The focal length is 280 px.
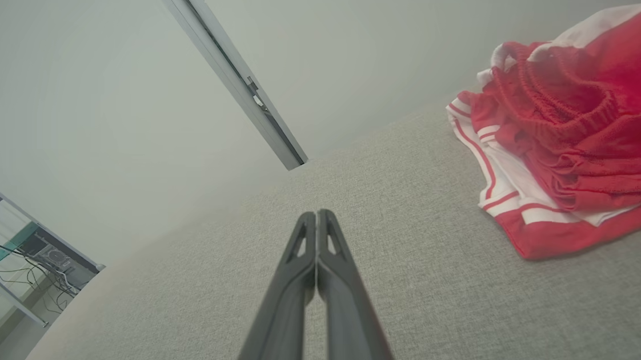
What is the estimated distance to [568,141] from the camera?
0.556 feet

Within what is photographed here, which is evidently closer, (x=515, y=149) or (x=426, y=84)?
(x=515, y=149)

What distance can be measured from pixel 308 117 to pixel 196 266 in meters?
0.477

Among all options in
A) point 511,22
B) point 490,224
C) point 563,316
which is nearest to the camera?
point 563,316

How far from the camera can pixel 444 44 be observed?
0.615 m

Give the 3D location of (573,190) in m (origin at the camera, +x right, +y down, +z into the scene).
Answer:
(0.146, 0.006, 0.161)

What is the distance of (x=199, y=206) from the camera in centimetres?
90.3

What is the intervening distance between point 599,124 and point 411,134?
21.0 centimetres

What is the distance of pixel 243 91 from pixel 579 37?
2.086ft

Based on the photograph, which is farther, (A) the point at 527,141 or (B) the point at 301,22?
(B) the point at 301,22

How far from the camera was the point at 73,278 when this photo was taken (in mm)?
1422

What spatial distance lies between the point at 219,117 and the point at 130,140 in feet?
0.936

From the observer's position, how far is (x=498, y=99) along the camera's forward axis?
9.26 inches

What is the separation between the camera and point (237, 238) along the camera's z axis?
36.4 centimetres

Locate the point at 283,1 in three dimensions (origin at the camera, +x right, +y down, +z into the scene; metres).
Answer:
(-0.079, -0.370, 0.594)

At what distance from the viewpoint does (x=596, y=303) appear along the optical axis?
136 millimetres

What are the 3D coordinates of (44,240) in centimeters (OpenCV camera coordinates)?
(-140.8, 30.6, 133.5)

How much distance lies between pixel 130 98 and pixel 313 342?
78.8cm

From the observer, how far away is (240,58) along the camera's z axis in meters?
0.661

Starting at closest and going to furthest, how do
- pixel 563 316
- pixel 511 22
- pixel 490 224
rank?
1. pixel 563 316
2. pixel 490 224
3. pixel 511 22

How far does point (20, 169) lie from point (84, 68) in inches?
19.89

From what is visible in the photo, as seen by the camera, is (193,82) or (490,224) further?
(193,82)

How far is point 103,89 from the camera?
2.325ft
